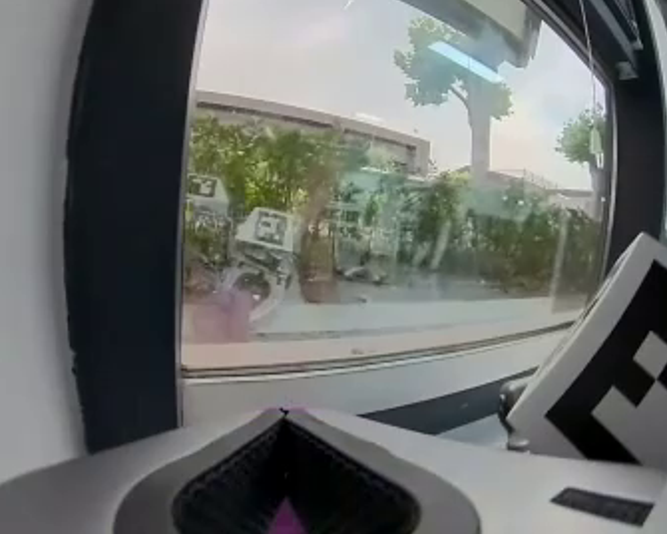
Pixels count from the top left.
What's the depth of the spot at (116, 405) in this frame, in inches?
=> 3.8
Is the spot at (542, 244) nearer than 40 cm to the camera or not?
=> no
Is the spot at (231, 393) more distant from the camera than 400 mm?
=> no
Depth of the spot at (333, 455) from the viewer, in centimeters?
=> 7.9
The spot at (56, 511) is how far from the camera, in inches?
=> 1.4
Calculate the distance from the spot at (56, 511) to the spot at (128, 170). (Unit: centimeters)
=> 9.9
